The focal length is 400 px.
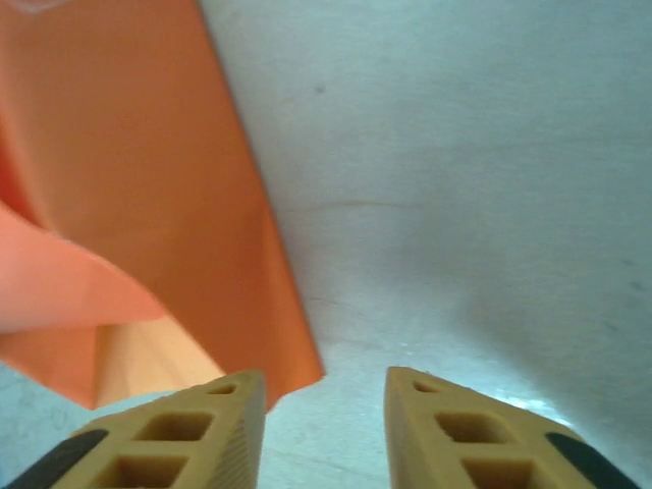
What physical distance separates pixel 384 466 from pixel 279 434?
49mm

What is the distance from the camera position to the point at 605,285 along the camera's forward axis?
83 millimetres

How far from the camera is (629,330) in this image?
3.24 inches

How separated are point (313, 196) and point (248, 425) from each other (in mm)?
74

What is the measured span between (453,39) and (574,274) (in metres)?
0.06

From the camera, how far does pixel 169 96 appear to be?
0.12 m

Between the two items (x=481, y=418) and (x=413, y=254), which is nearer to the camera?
(x=481, y=418)

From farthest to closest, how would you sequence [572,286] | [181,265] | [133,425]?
[181,265], [572,286], [133,425]

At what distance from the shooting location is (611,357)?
0.278 ft

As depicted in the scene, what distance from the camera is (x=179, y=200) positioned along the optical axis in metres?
0.11

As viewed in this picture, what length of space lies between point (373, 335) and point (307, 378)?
1.21 inches

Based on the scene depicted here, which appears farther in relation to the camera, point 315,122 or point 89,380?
point 89,380

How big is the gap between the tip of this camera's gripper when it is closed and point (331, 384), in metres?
0.05

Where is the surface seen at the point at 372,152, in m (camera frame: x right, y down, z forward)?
(0.014, -0.025, 0.112)

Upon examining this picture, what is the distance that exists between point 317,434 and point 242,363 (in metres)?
0.05

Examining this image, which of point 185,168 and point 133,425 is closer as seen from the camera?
point 133,425

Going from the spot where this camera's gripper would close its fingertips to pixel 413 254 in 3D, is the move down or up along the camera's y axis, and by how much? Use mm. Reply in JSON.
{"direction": "up", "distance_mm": 31}

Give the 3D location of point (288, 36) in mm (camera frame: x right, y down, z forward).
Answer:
(-11, -64, 123)

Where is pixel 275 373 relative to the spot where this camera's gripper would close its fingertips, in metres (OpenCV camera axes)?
(-0.016, 0.009, 0.036)

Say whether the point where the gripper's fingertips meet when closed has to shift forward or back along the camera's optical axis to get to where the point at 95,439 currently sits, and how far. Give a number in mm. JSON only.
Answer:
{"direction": "back", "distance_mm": 31}

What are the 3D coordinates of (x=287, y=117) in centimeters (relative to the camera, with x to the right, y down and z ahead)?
(-1.2, -4.0, 12.9)

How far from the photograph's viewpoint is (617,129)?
78 mm

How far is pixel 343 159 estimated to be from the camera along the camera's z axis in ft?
0.39

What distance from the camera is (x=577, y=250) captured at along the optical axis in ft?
0.28

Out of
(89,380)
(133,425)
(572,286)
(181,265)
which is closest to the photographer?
(133,425)

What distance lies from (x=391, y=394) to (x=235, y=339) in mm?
55

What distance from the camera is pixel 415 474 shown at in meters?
0.06
